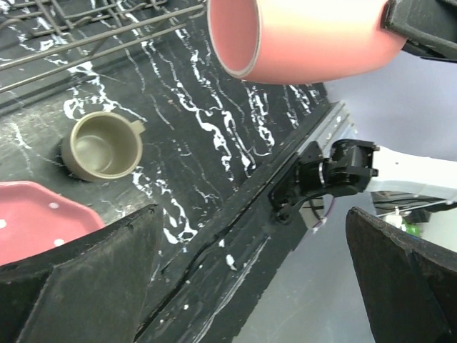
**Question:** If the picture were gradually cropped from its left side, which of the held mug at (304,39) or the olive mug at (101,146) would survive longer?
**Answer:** the held mug

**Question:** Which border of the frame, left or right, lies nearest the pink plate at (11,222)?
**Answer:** left

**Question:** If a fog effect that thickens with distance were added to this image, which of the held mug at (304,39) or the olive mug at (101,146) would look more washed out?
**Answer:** the olive mug

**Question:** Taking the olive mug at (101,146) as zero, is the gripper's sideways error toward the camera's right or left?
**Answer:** right

